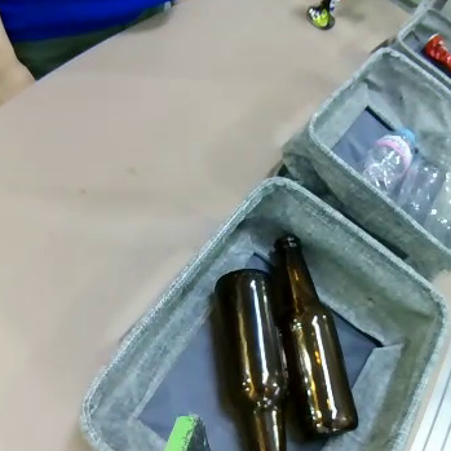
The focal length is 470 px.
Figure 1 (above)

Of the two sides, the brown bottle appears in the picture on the right.
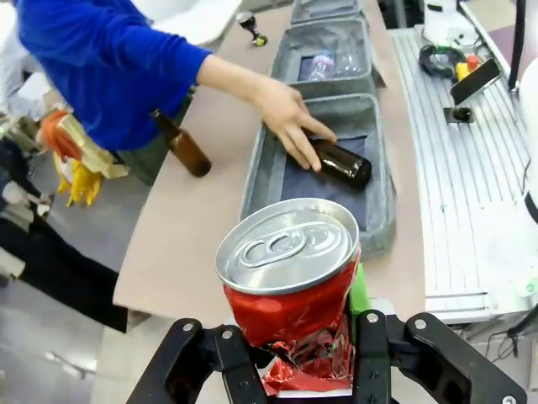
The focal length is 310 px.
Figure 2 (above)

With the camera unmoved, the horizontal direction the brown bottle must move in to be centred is right.
